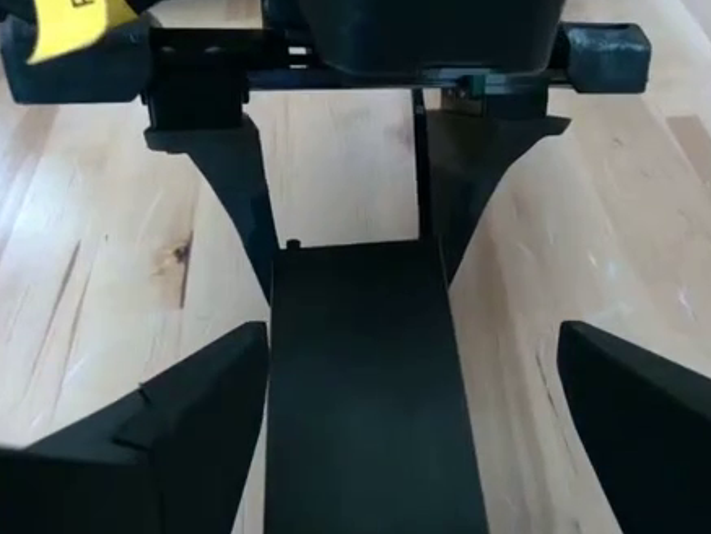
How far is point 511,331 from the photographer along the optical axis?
0.630 ft

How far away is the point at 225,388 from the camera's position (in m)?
0.08

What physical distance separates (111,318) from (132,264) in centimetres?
2.7

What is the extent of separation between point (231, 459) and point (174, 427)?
0.070 feet

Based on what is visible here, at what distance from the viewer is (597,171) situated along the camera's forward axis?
228 mm

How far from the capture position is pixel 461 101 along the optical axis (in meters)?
0.17

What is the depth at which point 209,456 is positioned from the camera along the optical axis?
7.4cm

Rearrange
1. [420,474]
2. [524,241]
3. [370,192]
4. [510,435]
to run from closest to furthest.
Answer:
1. [420,474]
2. [510,435]
3. [524,241]
4. [370,192]

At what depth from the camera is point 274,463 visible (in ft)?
0.40

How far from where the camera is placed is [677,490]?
73 millimetres

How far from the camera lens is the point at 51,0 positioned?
0.12m

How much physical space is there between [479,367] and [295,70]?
0.374 feet

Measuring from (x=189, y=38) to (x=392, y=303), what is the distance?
0.290 feet

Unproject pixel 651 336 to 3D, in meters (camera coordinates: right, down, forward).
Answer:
(0.105, 0.025, 0.185)

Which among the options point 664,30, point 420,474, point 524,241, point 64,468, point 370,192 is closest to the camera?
point 64,468

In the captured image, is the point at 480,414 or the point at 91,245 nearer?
the point at 480,414

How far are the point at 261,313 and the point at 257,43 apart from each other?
104mm

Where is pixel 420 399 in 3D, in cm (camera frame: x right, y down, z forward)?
(1.6, 3.2, 13.0)

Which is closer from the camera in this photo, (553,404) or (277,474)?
(277,474)

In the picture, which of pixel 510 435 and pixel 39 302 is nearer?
pixel 510 435

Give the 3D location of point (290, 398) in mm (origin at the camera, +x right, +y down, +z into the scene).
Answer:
(-16, 32, 132)

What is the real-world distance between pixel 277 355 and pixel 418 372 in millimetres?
37

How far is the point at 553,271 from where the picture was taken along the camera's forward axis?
0.20m
